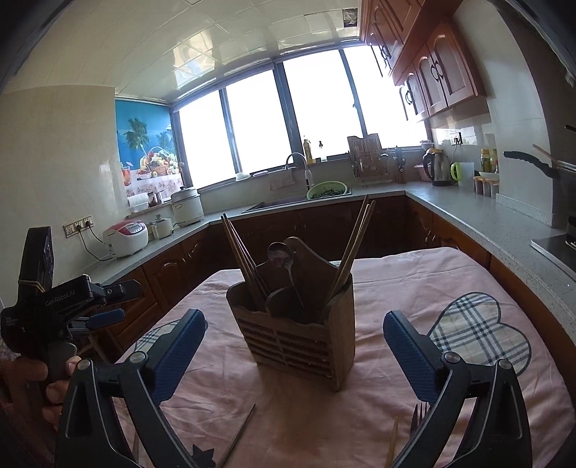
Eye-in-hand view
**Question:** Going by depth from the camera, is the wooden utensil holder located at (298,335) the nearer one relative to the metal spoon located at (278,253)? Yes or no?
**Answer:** Yes.

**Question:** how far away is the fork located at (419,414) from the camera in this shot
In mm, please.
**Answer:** I'd estimate 164 mm.

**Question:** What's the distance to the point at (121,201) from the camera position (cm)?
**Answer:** Looks like 133.9 cm.

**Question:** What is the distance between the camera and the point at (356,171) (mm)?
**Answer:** 1701 mm or so.

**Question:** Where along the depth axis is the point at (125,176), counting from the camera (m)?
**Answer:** I'd estimate 1.427 m.

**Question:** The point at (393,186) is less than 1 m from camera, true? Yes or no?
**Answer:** No.

